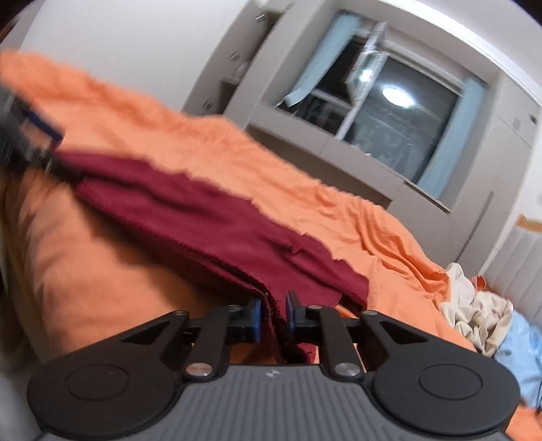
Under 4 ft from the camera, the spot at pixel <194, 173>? yes
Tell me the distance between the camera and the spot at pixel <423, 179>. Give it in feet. roughly 7 ft
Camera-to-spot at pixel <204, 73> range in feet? roughly 6 ft
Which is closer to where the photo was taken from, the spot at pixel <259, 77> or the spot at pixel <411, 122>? the spot at pixel <259, 77>
